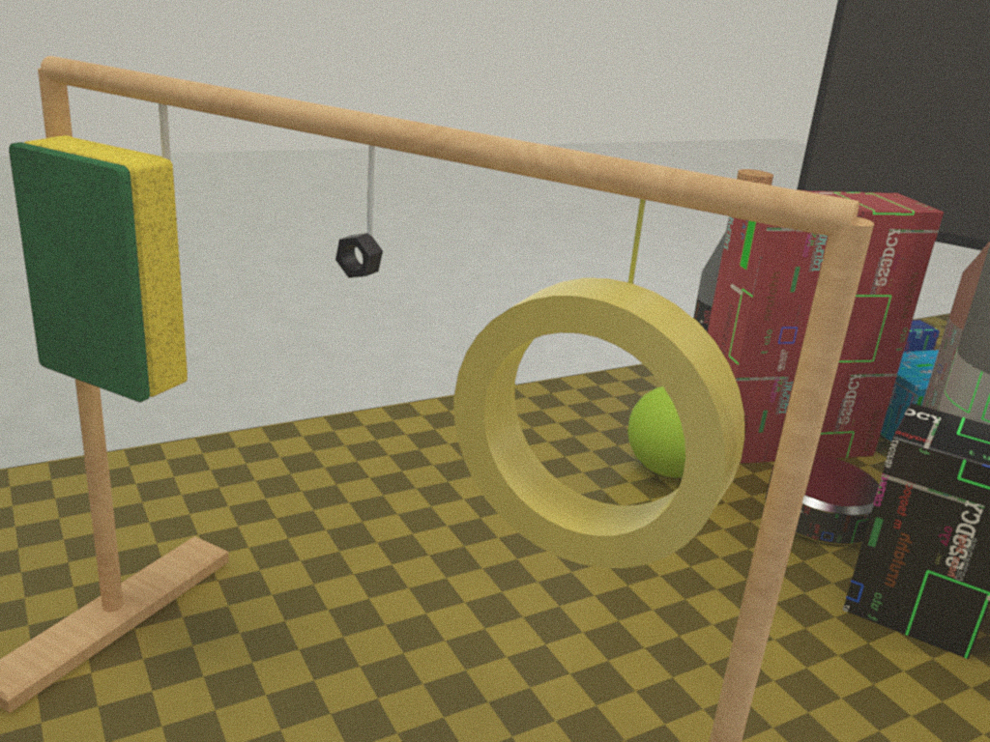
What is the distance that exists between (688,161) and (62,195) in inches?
218.07

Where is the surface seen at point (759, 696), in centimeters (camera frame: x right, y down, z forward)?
(15.5, 19.1, 53.9)

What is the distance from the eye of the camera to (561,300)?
0.30 meters

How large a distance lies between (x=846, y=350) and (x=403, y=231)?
3116mm

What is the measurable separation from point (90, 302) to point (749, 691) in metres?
0.33

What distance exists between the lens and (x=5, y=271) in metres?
2.98

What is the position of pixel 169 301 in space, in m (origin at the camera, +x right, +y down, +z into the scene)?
(-0.150, -0.032, 0.423)

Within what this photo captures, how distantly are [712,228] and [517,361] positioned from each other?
13.226 ft

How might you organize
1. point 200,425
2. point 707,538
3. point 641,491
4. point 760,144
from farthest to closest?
point 760,144 → point 200,425 → point 641,491 → point 707,538

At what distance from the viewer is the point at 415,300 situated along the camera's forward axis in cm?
303.0

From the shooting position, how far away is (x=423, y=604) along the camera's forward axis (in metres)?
0.59

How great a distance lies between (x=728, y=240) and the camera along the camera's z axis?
0.76 metres

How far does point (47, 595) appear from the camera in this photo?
1.868 feet

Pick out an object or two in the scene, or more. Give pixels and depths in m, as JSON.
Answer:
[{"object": "nut", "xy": [366, 250], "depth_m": 0.357}, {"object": "box", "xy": [779, 310], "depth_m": 0.736}]

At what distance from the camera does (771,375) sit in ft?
2.50

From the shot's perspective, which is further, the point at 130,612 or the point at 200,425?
the point at 200,425

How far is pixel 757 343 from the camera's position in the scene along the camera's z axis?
2.443 feet

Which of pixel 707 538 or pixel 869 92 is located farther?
pixel 869 92
